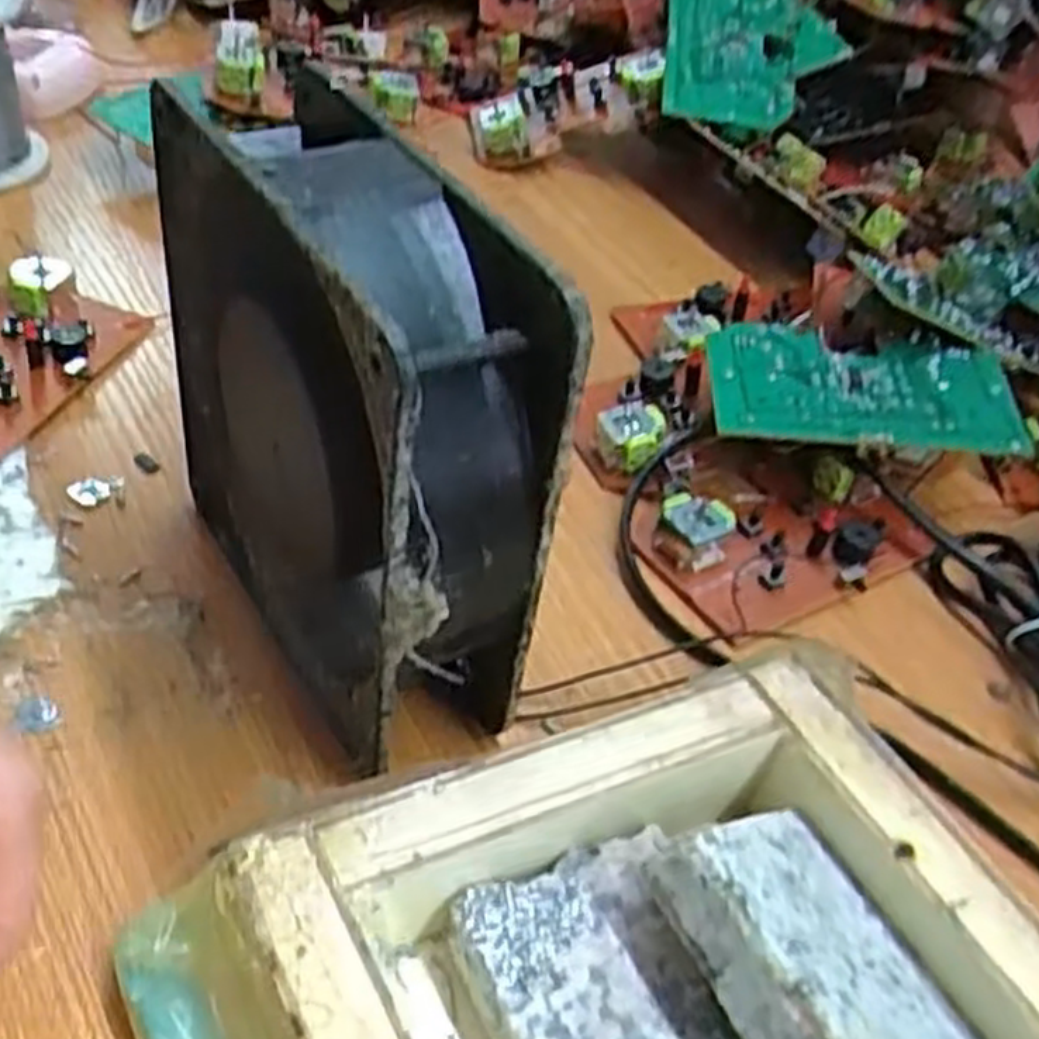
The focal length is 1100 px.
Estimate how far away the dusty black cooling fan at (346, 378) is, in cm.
25.6
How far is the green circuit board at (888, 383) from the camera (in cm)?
33.8
